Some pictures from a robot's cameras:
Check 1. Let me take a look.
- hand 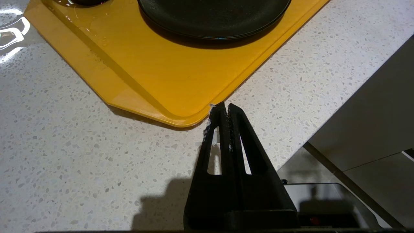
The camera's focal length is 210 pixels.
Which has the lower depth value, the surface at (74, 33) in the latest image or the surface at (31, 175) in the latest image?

The surface at (31, 175) in the latest image is nearer.

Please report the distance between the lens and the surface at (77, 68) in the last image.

Approximately 21.6 cm.

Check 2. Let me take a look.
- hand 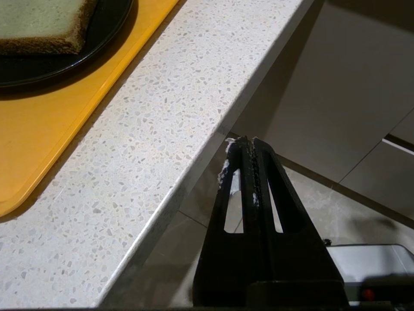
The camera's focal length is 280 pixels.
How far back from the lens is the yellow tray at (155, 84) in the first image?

Approximately 23.4 cm.

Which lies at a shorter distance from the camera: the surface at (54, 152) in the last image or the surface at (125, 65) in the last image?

The surface at (54, 152) in the last image is closest.

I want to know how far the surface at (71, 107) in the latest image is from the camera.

24.1 cm.

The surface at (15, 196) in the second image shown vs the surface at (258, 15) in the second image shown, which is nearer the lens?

Should be the surface at (15, 196) in the second image shown.

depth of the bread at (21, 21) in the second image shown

25.6 cm, roughly.

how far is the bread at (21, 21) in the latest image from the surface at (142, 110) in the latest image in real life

13.8 cm

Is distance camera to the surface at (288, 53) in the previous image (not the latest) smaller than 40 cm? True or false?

True

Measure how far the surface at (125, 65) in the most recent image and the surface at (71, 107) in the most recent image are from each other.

5.6 cm

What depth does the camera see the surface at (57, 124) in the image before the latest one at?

Depth: 21.1 cm.

